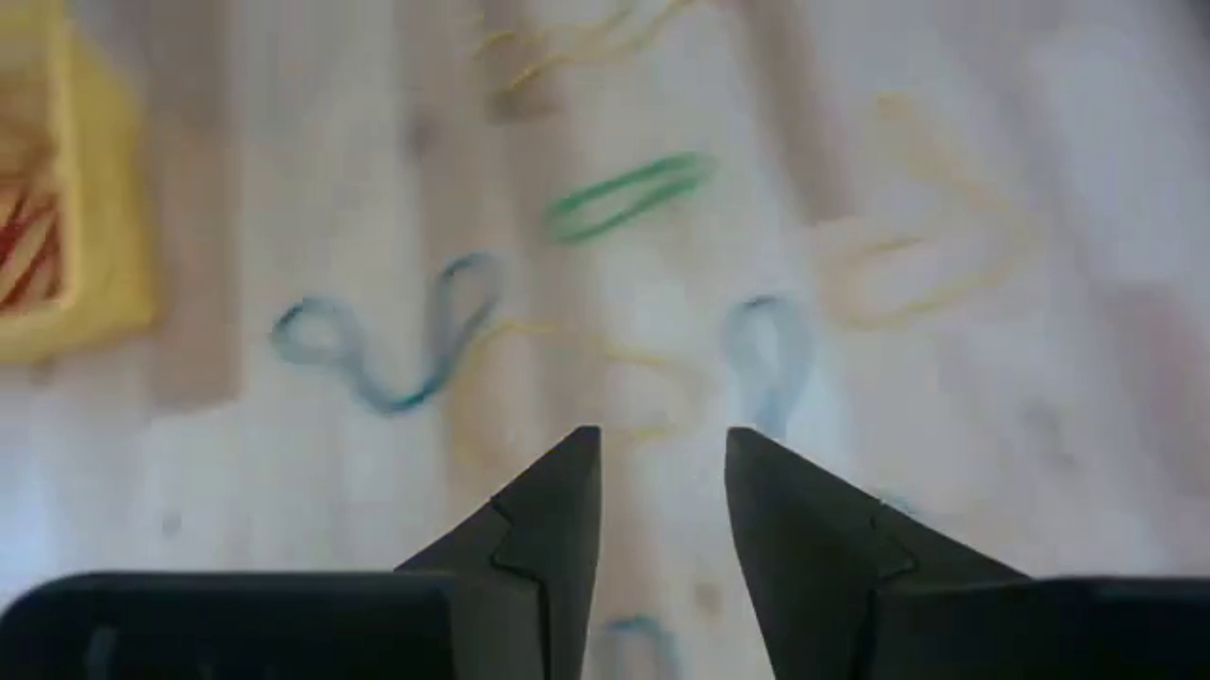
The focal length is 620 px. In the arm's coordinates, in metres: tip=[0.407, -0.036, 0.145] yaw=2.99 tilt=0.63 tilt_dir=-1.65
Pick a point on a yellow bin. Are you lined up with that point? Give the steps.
Yellow bin: at (78, 282)
Going straight down, the gripper lands at: (652, 486)
Error right in the image ≈ -0.219 m
Error up in the image ≈ 0.073 m
Image right, in the arm's axes = (cos(yaw), sin(yaw)) = (cos(2.99), sin(2.99)) = (-0.989, 0.151)
Image up, in the arm's axes = (-sin(yaw), cos(yaw)) = (-0.151, -0.989)
Move = error right × image right + error up × image up = -0.219 × (-0.989, 0.151) + 0.073 × (-0.151, -0.989) = (0.206, -0.105) m
Target = tip + move = (0.407, -0.036) + (0.206, -0.105) = (0.613, -0.141) m
Length of the move = √(0.206² + (-0.105)²) = 0.231 m
Lined up (within 0.02 m)? 0.231 ≥ 0.02, so no
